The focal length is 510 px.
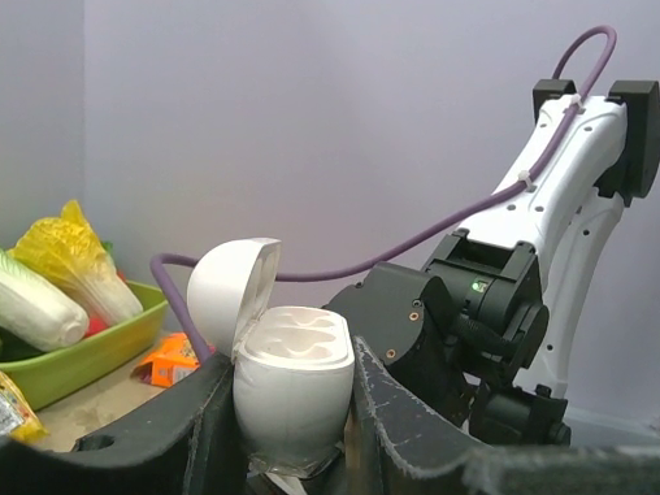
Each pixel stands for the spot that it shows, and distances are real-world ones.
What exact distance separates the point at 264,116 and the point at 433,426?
2.553 ft

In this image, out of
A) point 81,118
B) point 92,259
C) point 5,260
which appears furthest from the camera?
point 81,118

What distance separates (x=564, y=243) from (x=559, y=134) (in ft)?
0.366

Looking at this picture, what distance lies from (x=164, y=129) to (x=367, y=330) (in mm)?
738

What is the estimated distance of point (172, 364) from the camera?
67.5 cm

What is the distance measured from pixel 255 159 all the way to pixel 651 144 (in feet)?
1.846

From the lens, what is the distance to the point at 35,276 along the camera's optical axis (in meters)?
0.619

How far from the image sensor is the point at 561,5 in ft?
2.188

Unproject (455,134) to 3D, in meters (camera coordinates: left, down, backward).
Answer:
(-0.180, -0.162, -0.733)

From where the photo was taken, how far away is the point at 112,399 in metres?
0.638

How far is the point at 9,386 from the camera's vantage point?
51.2 centimetres

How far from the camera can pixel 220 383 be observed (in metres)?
0.105

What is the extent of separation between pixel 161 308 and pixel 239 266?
2.364ft

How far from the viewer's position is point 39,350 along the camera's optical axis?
0.599 metres

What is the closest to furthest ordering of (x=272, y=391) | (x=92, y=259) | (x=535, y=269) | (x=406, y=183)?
(x=272, y=391)
(x=535, y=269)
(x=92, y=259)
(x=406, y=183)

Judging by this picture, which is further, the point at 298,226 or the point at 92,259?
the point at 298,226

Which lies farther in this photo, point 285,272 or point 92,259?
point 285,272

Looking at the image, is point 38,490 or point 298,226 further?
point 298,226

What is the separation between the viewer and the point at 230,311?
0.096 meters

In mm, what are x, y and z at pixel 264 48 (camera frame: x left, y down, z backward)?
(102, -308, -796)

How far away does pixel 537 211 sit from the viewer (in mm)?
349

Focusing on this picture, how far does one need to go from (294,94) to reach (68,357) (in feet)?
1.614

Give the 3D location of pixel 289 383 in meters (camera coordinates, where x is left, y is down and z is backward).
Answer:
(0.008, 0.025, -0.093)
